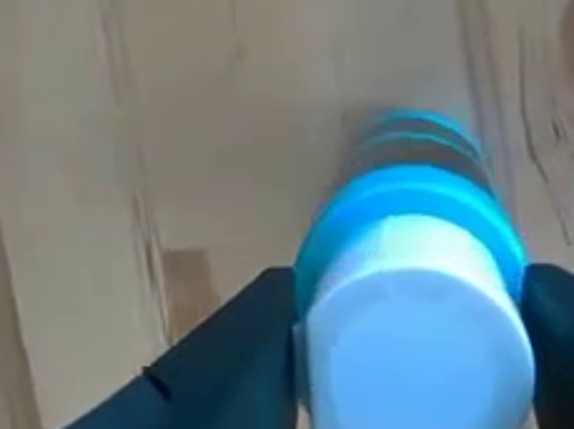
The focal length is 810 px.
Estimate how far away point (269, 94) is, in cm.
19.1
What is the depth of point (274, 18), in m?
0.188
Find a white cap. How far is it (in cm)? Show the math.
Position in the image: (417, 344)
Endpoints: (302, 351), (530, 351)
Apparent size = 530 - 302 = 228 px
Real size ≈ 2.4 cm
Distance from the camera = focal length · real size / apparent size = 810 · 2.4 / 228 = 8.5 cm
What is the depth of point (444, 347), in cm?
8.6
